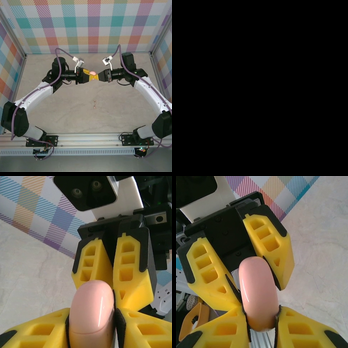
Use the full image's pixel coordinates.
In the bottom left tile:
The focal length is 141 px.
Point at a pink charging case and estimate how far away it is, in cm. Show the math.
Position in the image: (89, 301)
Opposite edges: (69, 313), (114, 313)
Span in the image = 114 - 69 = 45 px
Real span ~ 2.4 cm
Distance from the camera = focal length * real span / span in the image = 141 * 2.4 / 45 = 7.5 cm
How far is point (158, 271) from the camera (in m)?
0.76
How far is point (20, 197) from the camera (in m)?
0.64
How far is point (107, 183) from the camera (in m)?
0.11
